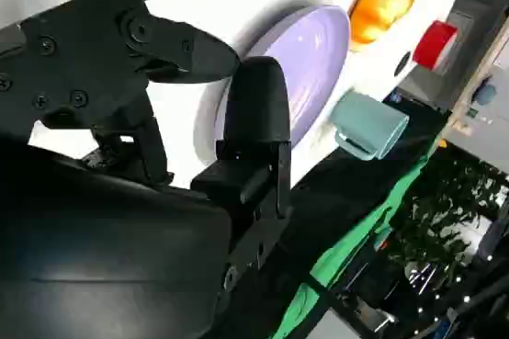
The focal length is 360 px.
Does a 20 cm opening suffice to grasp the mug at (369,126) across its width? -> yes
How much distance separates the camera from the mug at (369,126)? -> 53.0 cm
